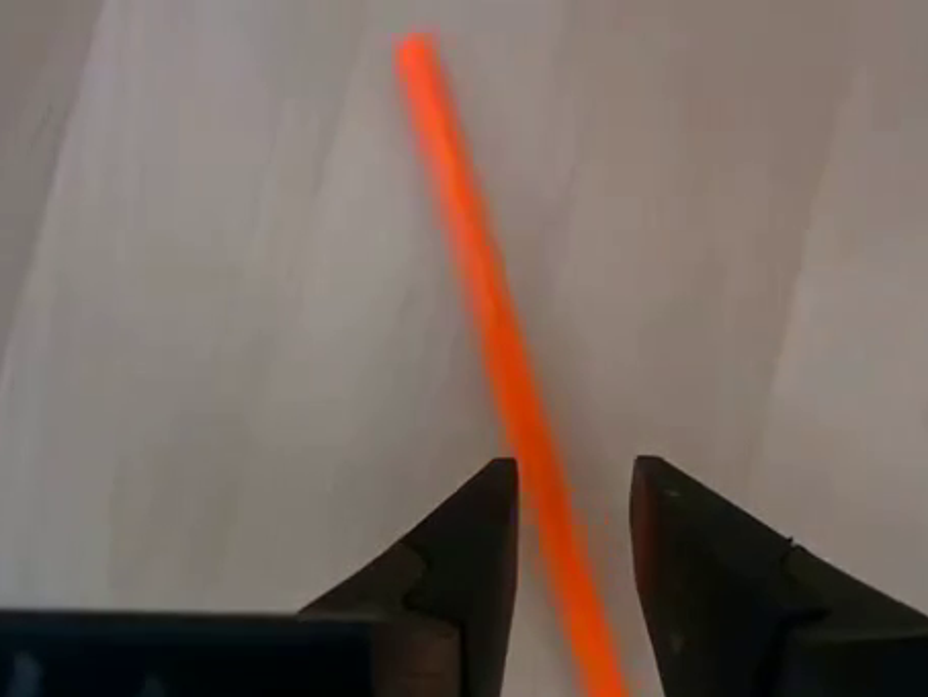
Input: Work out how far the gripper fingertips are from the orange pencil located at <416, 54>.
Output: Around 85 millimetres
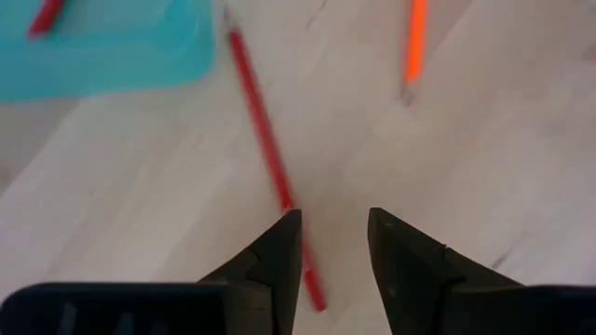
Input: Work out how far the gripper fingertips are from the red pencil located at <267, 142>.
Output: Around 74 millimetres
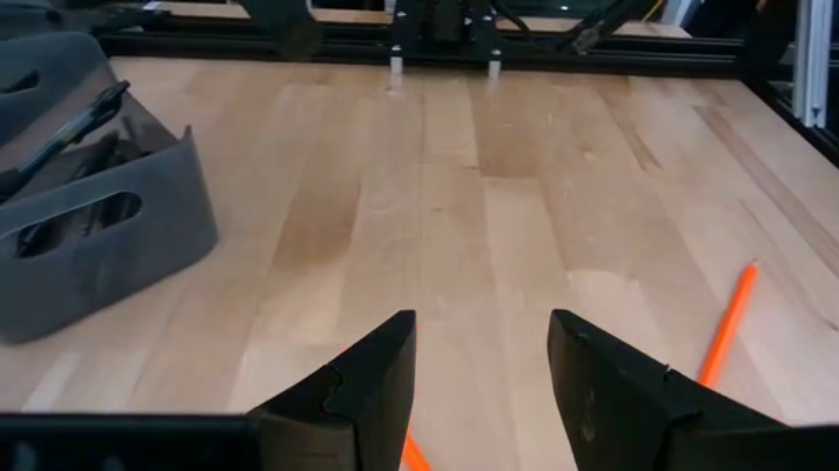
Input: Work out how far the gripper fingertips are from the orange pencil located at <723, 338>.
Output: Around 213 millimetres
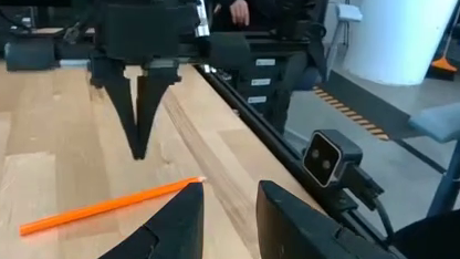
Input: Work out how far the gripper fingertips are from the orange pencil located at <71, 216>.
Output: Around 225 millimetres
